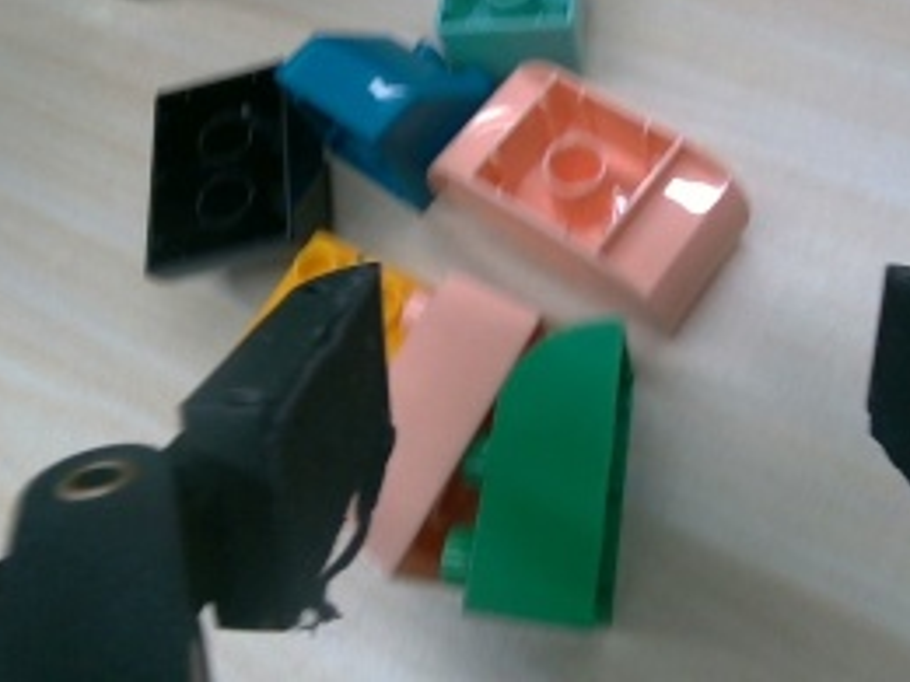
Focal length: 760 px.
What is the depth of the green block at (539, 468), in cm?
11.4
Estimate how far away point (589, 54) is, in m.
0.192
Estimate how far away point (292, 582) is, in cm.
6.8
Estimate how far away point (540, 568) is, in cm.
11.3
